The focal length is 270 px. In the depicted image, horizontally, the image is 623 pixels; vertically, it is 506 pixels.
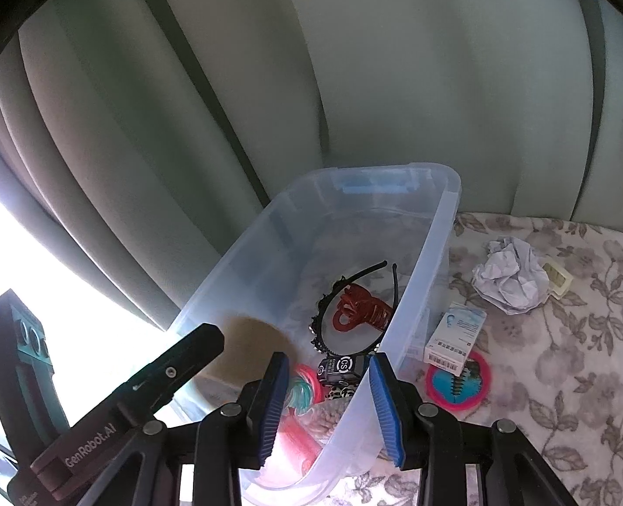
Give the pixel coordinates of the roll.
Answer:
(252, 352)

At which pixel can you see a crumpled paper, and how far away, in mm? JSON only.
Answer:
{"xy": [511, 278], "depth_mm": 233}

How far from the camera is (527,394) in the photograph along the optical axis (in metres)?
0.175

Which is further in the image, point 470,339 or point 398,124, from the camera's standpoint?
point 398,124

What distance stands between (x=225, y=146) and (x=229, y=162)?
0.080 feet

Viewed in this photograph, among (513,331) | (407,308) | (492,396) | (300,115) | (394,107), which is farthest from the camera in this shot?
(300,115)

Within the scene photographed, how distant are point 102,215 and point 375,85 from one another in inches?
12.71

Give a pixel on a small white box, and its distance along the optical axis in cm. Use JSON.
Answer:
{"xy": [455, 332], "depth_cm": 24.0}

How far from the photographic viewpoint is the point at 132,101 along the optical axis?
22.3 centimetres

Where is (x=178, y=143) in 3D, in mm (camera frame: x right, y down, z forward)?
(-164, -140, 285)

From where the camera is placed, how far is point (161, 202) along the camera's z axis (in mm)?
245

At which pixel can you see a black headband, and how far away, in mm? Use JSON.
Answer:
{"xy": [324, 303], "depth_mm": 365}

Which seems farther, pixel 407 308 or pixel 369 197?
pixel 369 197

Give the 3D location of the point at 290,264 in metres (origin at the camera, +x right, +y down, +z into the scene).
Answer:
(-0.027, 0.015, 0.337)

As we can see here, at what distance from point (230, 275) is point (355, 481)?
0.833 ft

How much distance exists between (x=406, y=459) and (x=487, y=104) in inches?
13.51

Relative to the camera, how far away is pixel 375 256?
0.403 metres

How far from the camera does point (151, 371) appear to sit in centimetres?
11.3

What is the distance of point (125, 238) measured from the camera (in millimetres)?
218

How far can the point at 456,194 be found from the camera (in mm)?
195

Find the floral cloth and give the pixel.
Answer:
[583,374]

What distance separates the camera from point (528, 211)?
11.79 inches

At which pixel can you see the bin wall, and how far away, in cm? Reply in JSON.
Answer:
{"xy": [426, 269], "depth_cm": 15.7}
